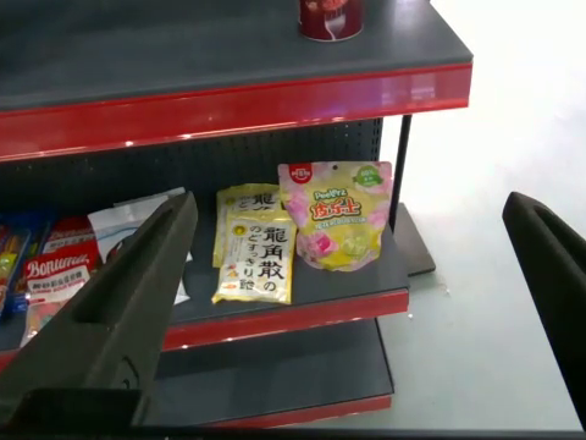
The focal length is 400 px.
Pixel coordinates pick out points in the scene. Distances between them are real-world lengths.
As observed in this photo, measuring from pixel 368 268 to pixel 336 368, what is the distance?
42.7cm

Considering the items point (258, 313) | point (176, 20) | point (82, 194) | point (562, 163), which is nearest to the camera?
point (176, 20)

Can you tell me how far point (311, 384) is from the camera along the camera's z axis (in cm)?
102.9

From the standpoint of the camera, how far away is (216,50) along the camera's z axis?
0.399 metres

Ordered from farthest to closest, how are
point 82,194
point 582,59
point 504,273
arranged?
point 582,59
point 504,273
point 82,194

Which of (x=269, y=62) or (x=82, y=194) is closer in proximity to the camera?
(x=269, y=62)

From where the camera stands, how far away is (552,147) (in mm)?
1725

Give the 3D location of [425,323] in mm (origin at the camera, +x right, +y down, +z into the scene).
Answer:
(425, 334, 1273)

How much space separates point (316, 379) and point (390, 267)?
45.2cm

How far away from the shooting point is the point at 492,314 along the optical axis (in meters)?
1.278

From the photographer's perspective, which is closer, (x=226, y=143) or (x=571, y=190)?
(x=226, y=143)

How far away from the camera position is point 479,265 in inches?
54.73

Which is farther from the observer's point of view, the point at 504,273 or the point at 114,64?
the point at 504,273

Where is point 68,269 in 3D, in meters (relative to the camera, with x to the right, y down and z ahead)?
(-0.393, 0.087, 0.725)

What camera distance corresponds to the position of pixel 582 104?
1879 mm

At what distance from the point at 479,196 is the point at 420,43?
135.0 cm

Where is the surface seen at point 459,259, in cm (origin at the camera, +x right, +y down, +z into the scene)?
(59.6, 14.4, 141.2)

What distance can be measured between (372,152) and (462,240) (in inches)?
30.36

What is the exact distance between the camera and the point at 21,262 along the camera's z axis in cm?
76.8

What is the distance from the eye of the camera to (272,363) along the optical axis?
1.064m

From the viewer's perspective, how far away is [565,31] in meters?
2.230

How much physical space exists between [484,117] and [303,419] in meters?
1.558

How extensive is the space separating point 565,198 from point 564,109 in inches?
22.89
